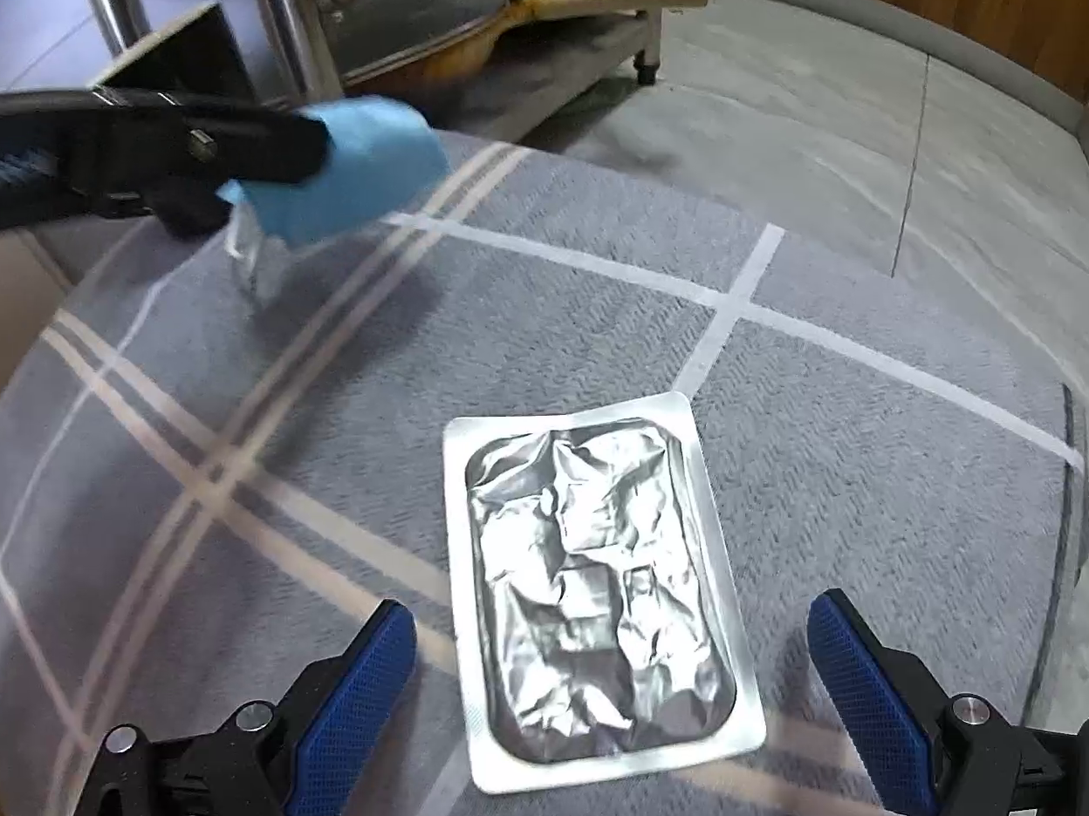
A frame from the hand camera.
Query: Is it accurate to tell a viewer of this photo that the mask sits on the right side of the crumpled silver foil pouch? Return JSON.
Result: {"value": "no"}
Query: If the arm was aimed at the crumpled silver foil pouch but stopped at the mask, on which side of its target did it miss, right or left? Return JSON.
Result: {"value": "left"}
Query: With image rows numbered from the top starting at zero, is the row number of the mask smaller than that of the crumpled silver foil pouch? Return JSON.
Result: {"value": "yes"}
